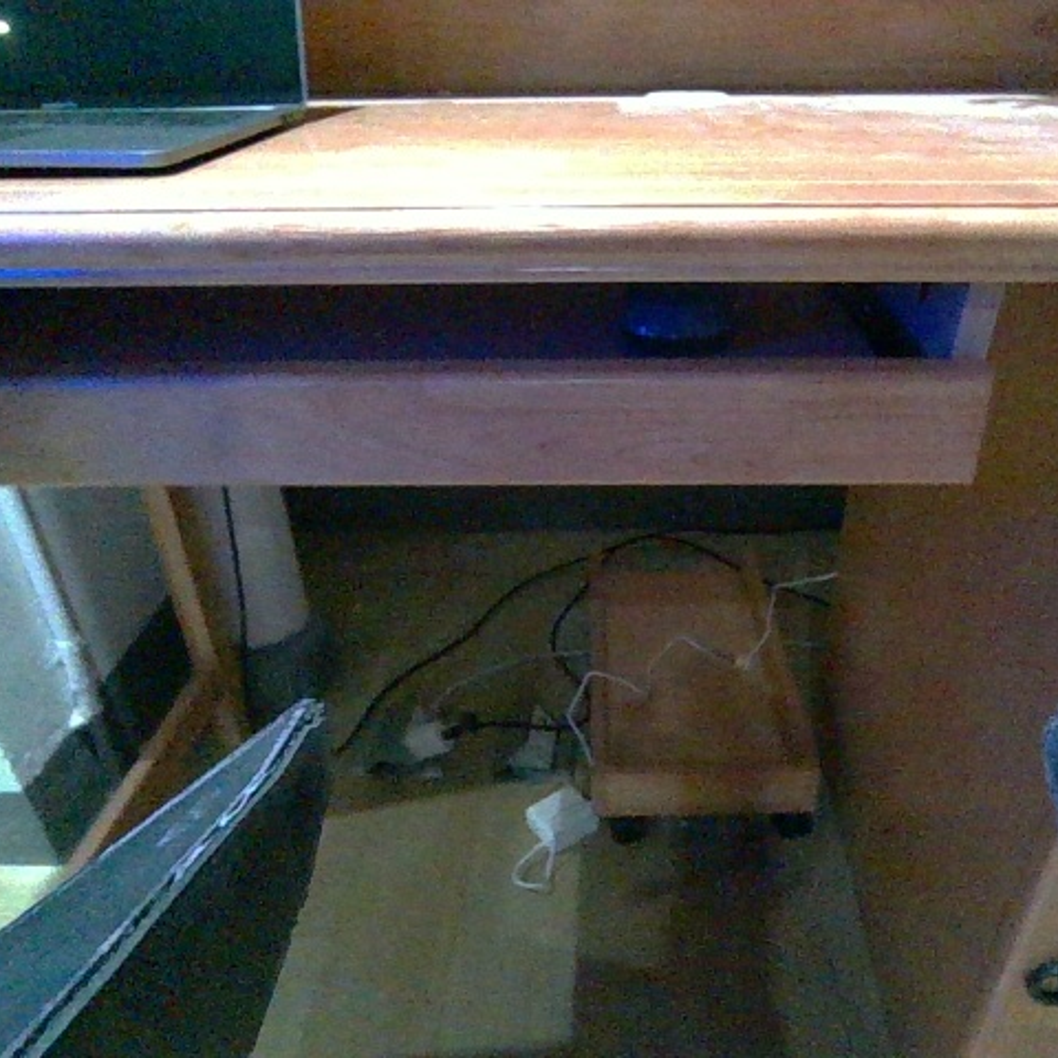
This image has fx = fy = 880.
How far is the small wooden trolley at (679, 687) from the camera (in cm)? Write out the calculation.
Actual span ≈ 25.5 cm
Edges: (589, 690), (798, 685)
Apparent span = √((798 − 589)² + (690 − 685)²) = 209 px
Distance = focal length × actual span / apparent span = 880 × 25.5 / 209 = 107.4 cm
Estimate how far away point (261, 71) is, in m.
0.57
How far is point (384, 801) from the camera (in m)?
1.03
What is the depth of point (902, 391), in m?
0.34
